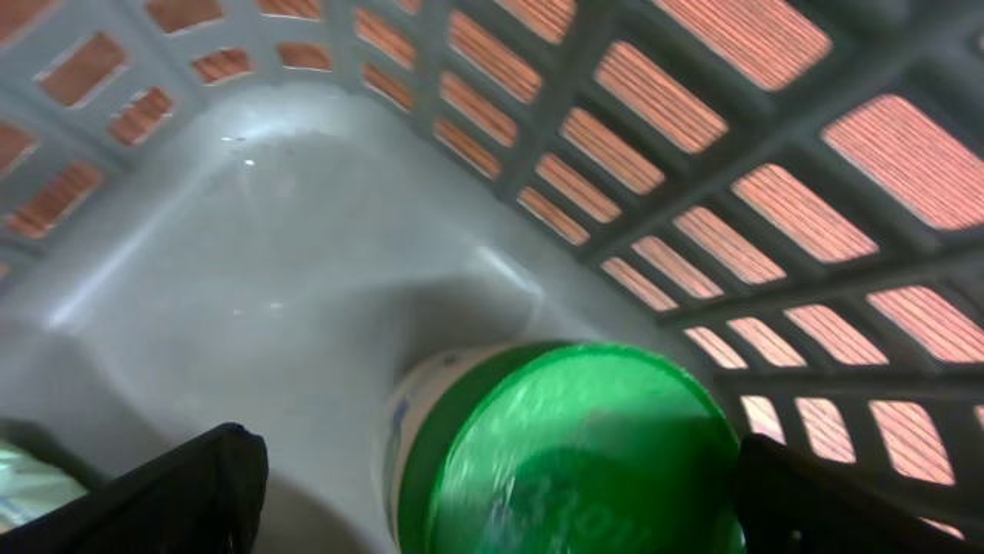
Query: Tell me how far the end effector's fingertips are from the green-lidded jar located at [569, 453]. Roughly is fine.
Result: 17 millimetres.
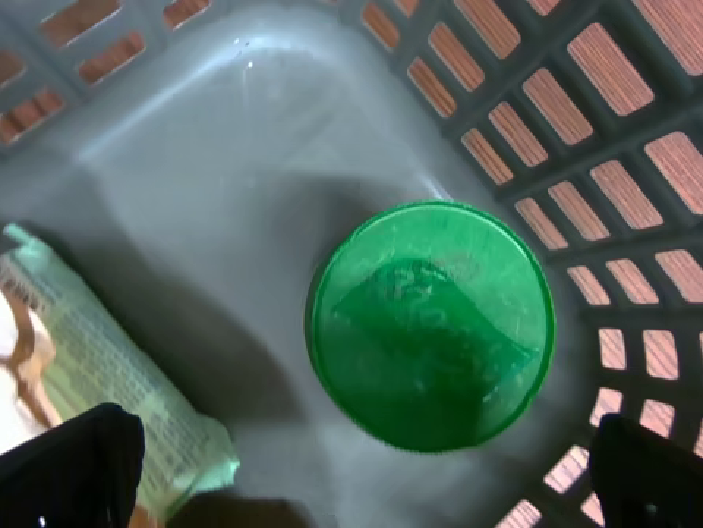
Query: Tell me how far the end effector's fingertips are from the green-lidded jar located at [429, 320]. Roughly is fine.
Result: 40 millimetres.
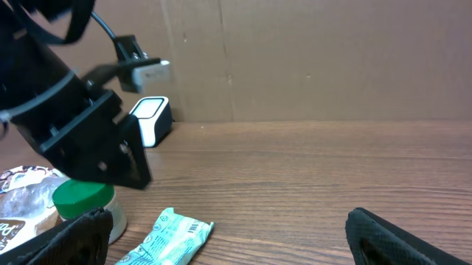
Query: Tell me how far the end effector's fingertips are from the jar located at [79, 196]. Roughly is fine.
Result: 272 millimetres.
